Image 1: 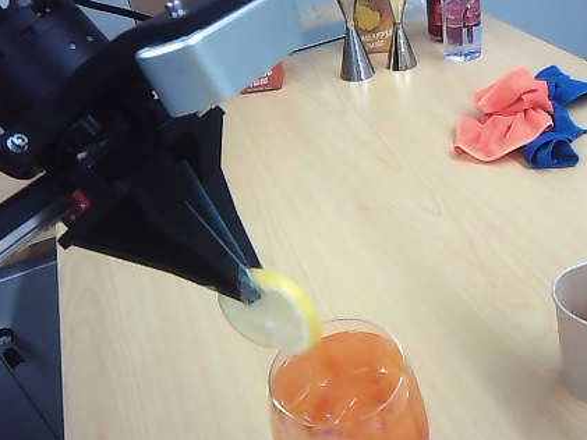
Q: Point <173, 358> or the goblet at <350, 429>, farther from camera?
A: Point <173, 358>
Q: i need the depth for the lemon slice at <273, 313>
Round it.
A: Roughly 30 cm
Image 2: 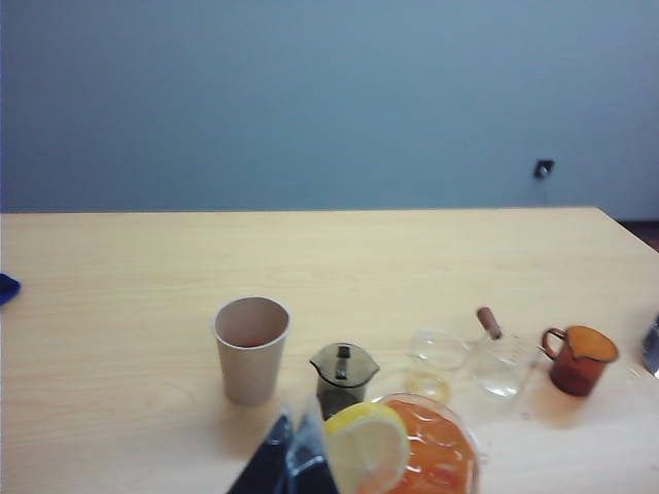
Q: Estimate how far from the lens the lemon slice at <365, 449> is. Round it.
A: Roughly 22 cm
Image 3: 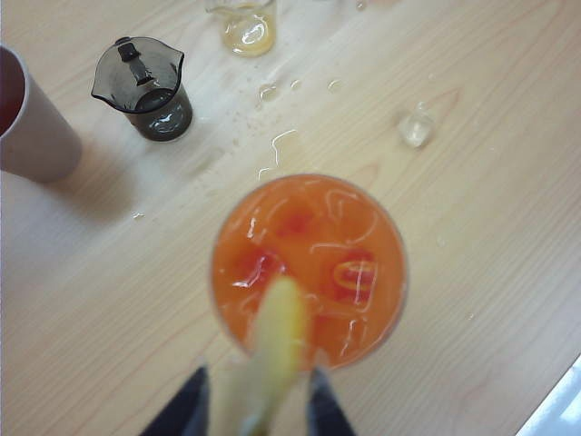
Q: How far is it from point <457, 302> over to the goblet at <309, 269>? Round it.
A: Roughly 23 cm
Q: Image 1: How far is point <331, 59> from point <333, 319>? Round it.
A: Roughly 67 cm
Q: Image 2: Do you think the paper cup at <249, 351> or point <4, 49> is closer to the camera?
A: The paper cup at <249, 351>
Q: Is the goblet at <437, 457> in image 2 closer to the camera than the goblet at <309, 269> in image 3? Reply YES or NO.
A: NO
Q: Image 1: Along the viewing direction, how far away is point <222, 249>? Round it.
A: Roughly 29 cm
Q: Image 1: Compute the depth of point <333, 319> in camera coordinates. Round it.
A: Roughly 60 cm
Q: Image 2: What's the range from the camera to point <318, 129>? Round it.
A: Roughly 186 cm
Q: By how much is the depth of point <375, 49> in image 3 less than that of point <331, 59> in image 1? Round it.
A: 78 cm
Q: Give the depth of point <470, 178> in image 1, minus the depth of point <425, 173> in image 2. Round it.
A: -133 cm
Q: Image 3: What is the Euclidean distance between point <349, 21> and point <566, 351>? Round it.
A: Roughly 34 cm
